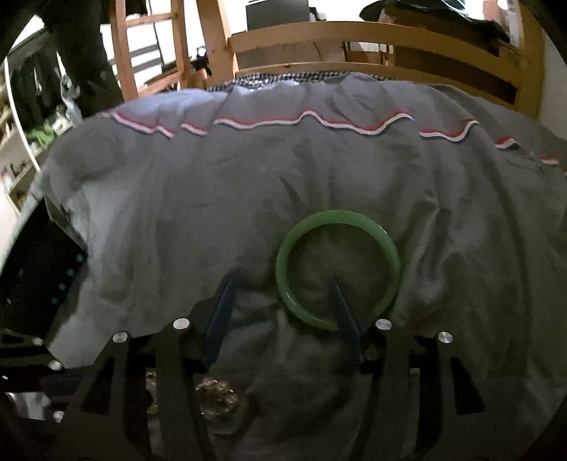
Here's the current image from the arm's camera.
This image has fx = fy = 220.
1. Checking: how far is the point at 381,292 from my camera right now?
0.109m
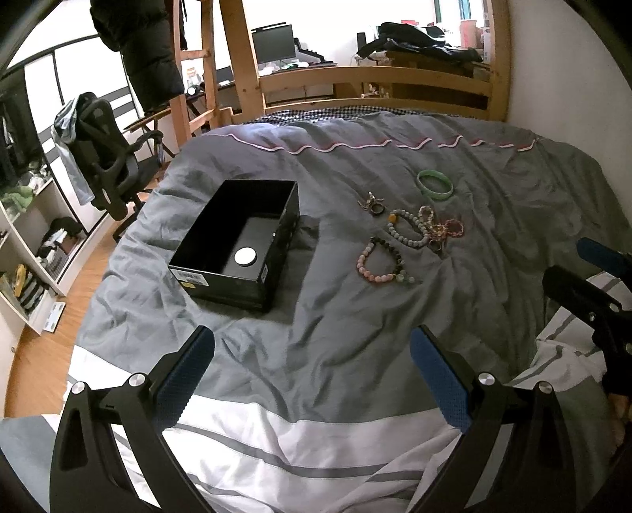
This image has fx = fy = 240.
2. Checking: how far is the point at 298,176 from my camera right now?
0.434m
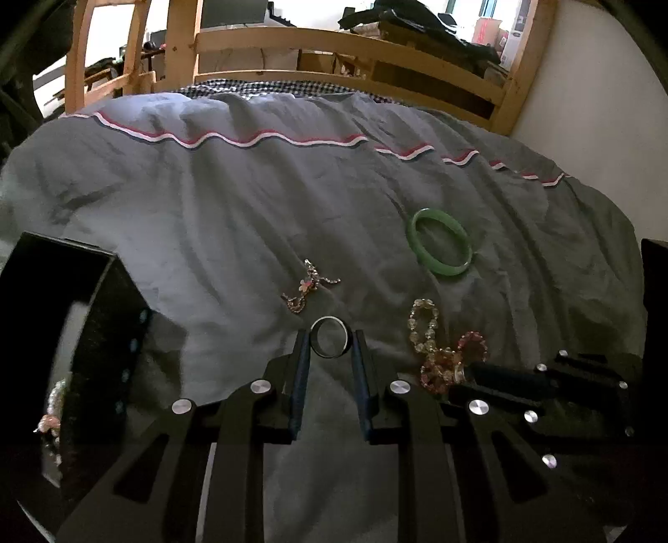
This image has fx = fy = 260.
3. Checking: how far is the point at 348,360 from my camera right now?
0.157m
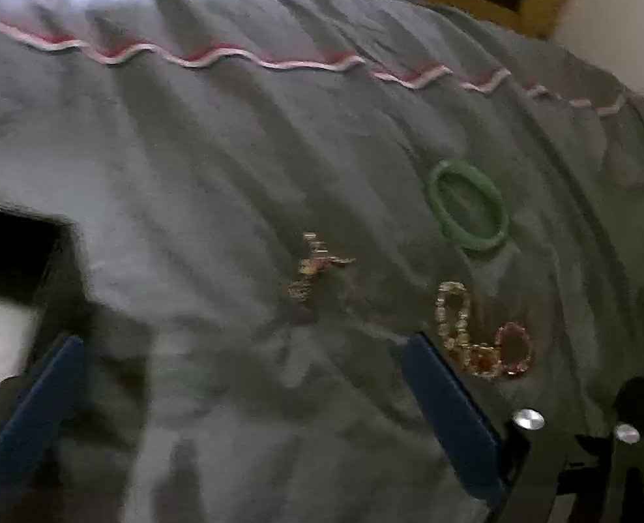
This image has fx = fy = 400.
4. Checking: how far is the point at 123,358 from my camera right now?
0.163m
